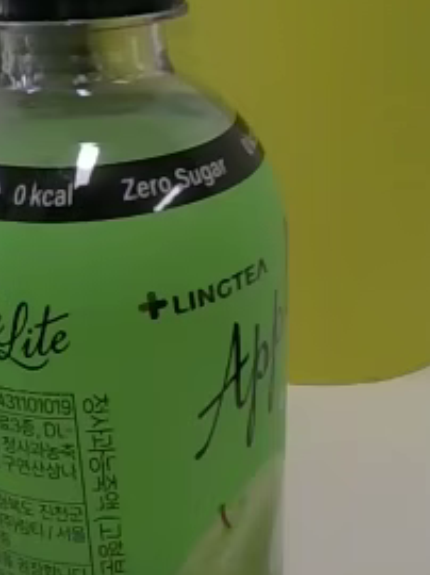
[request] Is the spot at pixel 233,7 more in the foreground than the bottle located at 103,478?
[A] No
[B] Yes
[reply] A
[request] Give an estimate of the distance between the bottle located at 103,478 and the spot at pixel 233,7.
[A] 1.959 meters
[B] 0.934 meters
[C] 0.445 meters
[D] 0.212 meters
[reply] D
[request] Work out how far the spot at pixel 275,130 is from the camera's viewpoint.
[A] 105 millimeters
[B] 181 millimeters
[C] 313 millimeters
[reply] C
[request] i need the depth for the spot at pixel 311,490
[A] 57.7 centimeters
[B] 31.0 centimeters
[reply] B
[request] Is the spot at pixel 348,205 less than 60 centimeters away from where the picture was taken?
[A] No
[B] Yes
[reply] B
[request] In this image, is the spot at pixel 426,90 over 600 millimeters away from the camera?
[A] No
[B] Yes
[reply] A
